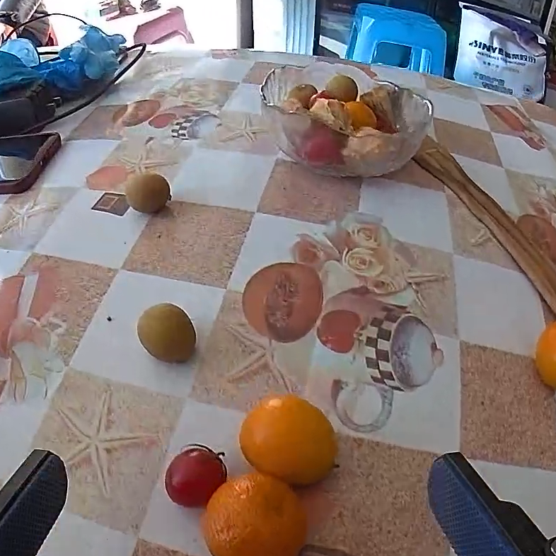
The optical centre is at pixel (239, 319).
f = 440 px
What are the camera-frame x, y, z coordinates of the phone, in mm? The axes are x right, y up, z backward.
(-197, 136, -303)

